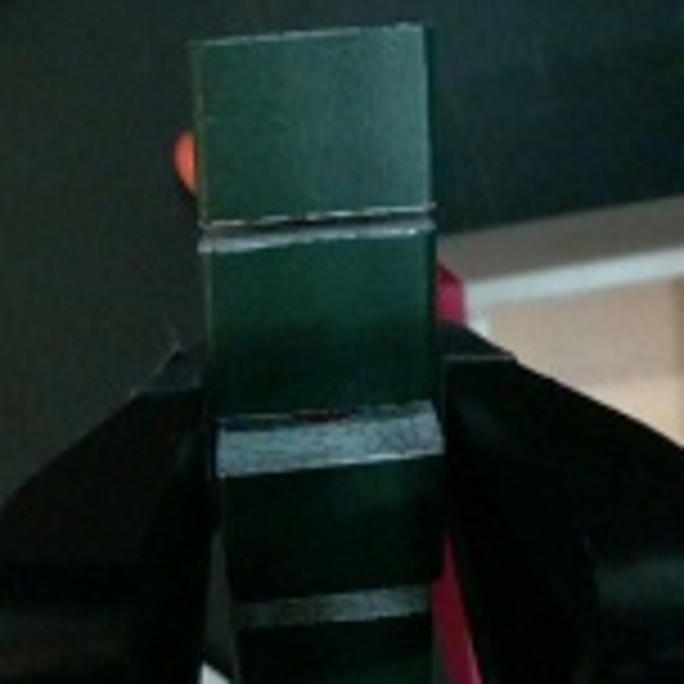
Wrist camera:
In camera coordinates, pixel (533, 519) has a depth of 9.0 centimeters.
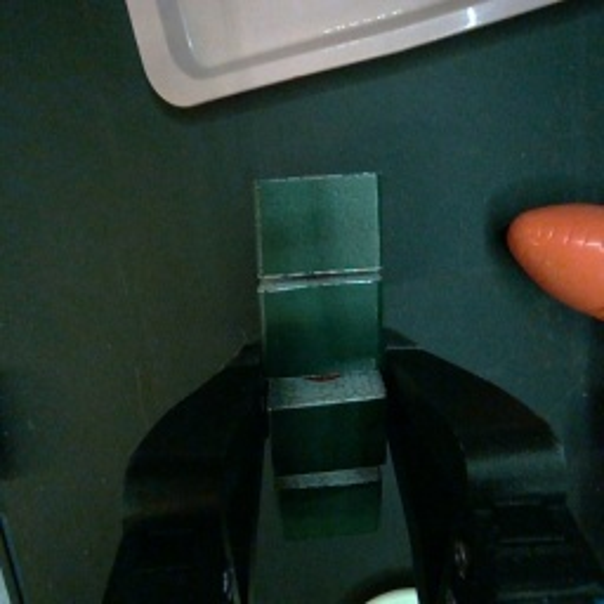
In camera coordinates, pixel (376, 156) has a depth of 19.0 centimeters.
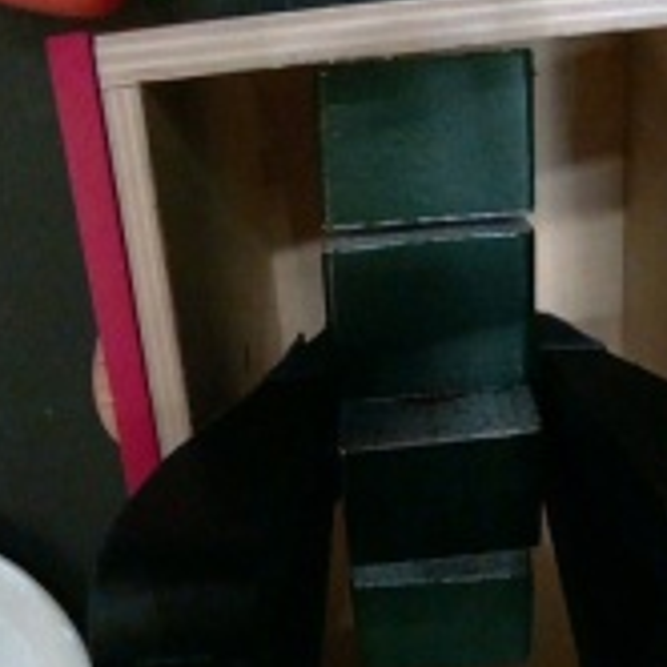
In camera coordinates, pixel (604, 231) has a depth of 18.4 centimeters.
